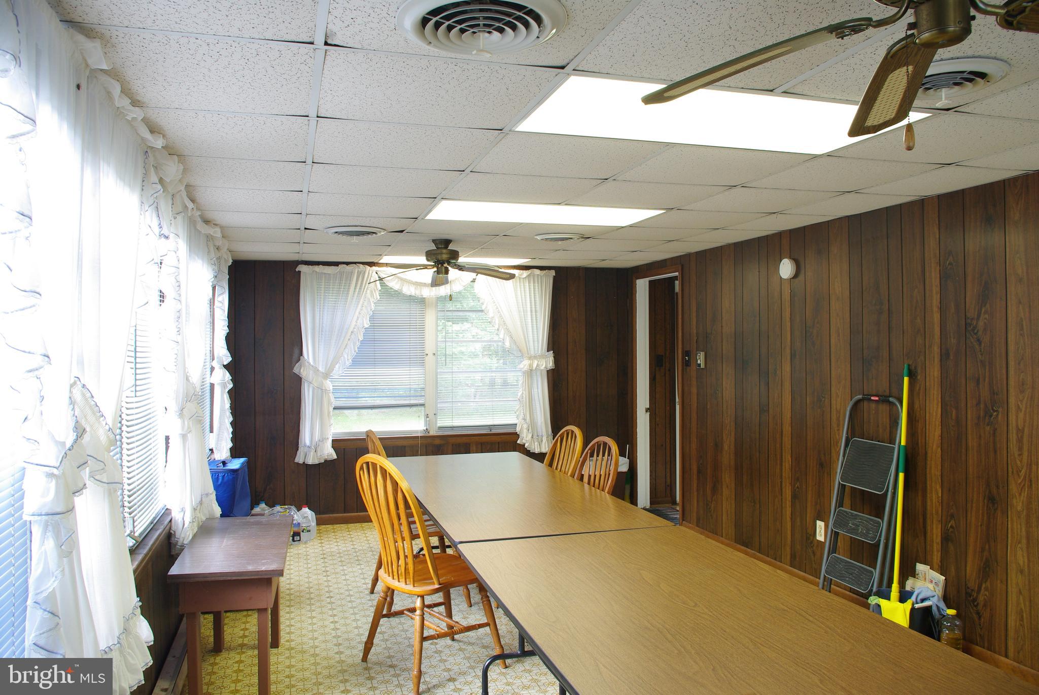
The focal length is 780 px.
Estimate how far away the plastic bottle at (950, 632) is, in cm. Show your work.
Edges: (950, 608), (951, 647)
Physical size ≈ 17.4 cm
Size in the image = √((951 - 950)² + (647 - 608)²) = 39 px
Depth = focal length · physical size / size in the image = 780 · 17.4 / 39 = 348.0 cm
